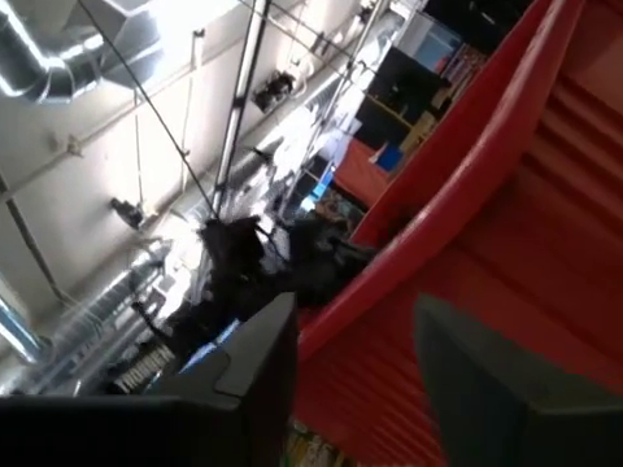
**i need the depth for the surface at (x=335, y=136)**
approx. 4864 millimeters

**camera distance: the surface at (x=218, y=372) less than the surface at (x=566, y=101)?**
yep

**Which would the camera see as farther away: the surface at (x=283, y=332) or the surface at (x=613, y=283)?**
the surface at (x=613, y=283)

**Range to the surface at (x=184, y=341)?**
approx. 495 millimeters

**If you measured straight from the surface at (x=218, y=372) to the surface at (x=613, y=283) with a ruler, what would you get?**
approx. 212 millimeters

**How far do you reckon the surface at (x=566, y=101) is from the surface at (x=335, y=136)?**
approx. 4780 millimeters

